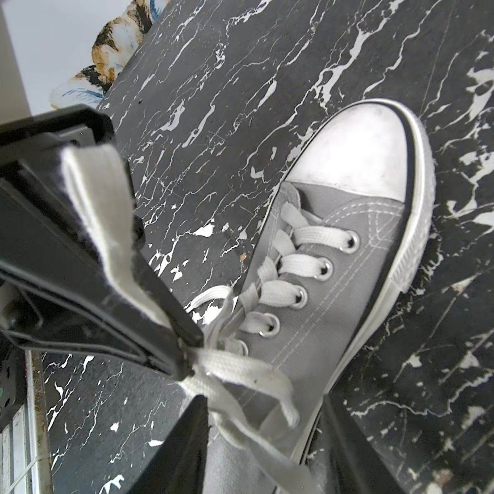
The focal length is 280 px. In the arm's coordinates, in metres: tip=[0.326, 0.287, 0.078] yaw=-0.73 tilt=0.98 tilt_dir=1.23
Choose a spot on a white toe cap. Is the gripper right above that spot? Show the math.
White toe cap: pixel (353, 158)
Where the gripper would land: (303, 406)
Gap right in the image ≈ 0.032 m
Gap up in the image ≈ 0.102 m
Image right, in the arm's axes = (cos(yaw), sin(yaw)) = (cos(-0.73), sin(-0.73)) = (0.745, -0.667)
Image up, in the arm's axes = (-sin(yaw), cos(yaw)) = (0.667, 0.745)
Move = gap right × image right + gap up × image up = 0.032 × (0.745, -0.667) + 0.102 × (0.667, 0.745) = (0.092, 0.055) m
New position = tip + move = (0.326, 0.287) + (0.092, 0.055) = (0.418, 0.342) m
Distance to move = √(0.092² + 0.055²) = 0.107 m
Lined up (within 0.02 m)? 0.107 ≥ 0.02, so no
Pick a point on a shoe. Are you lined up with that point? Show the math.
Shoe: pixel (344, 234)
Where the gripper would land: (303, 406)
Gap right in the image ≈ 0.024 m
Gap up in the image ≈ 0.065 m
Image right, in the arm's axes = (cos(yaw), sin(yaw)) = (cos(-0.73), sin(-0.73)) = (0.745, -0.667)
Image up, in the arm's axes = (-sin(yaw), cos(yaw)) = (0.667, 0.745)
Move = gap right × image right + gap up × image up = 0.024 × (0.745, -0.667) + 0.065 × (0.667, 0.745) = (0.061, 0.032) m
New position = tip + move = (0.326, 0.287) + (0.061, 0.032) = (0.387, 0.319) m
Distance to move = √(0.061² + 0.032²) = 0.069 m
Lined up (within 0.02 m)? 0.069 ≥ 0.02, so no
